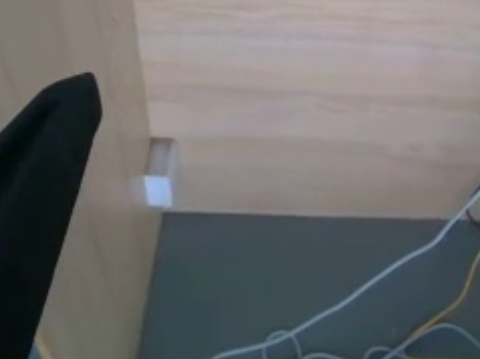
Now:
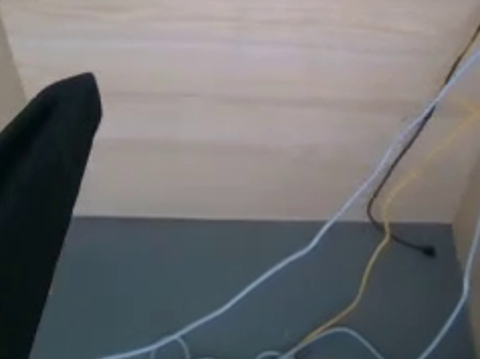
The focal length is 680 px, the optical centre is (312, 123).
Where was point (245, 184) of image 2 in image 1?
[345, 182]
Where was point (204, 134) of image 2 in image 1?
[314, 132]
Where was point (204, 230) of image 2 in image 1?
[301, 228]
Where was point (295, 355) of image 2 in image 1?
[404, 351]
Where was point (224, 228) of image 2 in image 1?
[321, 226]
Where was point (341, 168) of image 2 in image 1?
[444, 166]
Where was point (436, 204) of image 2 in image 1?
out of view
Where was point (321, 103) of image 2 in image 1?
[435, 102]
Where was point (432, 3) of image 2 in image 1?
out of view
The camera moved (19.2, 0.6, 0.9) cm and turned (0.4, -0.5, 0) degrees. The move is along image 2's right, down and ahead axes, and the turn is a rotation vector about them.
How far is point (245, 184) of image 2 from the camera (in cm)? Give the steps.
Match in image 1: (345, 182)
Lens distortion: small
Corrected for the turn = (345, 182) rotated by (-0.4, 0.5, 0) degrees = (351, 187)
Parallax in x = 351 - 245 = 106 px
Pixels from centre = 351 - 312 = 39 px
Depth = (focal length * move right - pixels from centre * move ahead) / parallax = (680 * 19.2 - 39 * 0.9) / 106 = (13056 - 35.1) / 106 = 13020.9 / 106 = 122.8 cm
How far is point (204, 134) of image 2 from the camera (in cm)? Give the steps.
Match in image 1: (314, 132)
Lens distortion: small
Corrected for the turn = (314, 132) rotated by (-0.4, 0.5, 0) degrees = (320, 137)
Parallax in x = 320 - 204 = 116 px
Pixels from centre = 320 - 312 = 8 px
Depth = (focal length * move right - pixels from centre * move ahead) / parallax = (680 * 19.2 - 8 * 0.9) / 116 = (13056 - 7.2) / 116 = 13048.8 / 116 = 112.5 cm
